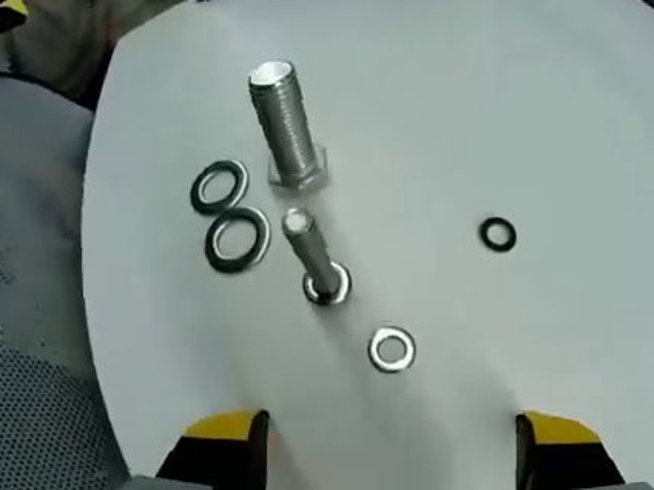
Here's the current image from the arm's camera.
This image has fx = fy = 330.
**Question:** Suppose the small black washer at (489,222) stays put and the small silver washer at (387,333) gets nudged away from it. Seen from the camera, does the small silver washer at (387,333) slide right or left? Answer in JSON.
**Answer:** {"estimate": "left"}

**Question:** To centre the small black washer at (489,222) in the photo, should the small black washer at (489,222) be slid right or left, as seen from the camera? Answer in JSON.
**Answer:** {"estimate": "left"}

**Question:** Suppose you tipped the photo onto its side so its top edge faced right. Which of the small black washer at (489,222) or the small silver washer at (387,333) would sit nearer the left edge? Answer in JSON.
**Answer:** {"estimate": "the small silver washer"}

